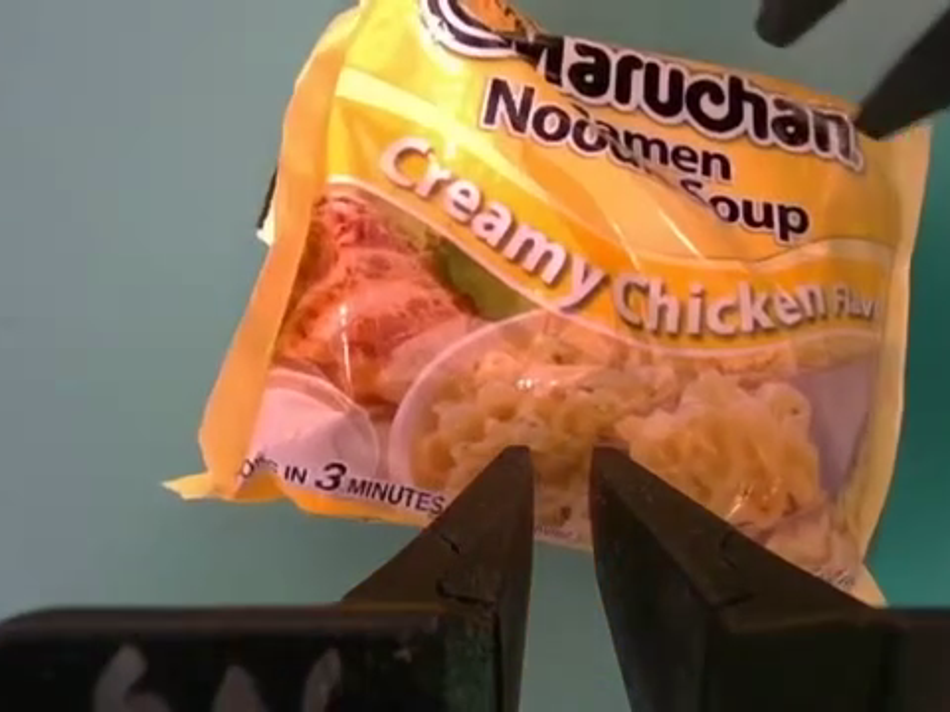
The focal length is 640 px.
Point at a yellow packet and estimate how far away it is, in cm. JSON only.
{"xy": [588, 258], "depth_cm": 10.0}
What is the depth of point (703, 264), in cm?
10.6
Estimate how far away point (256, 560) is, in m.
0.128
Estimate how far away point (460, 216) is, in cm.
9.9
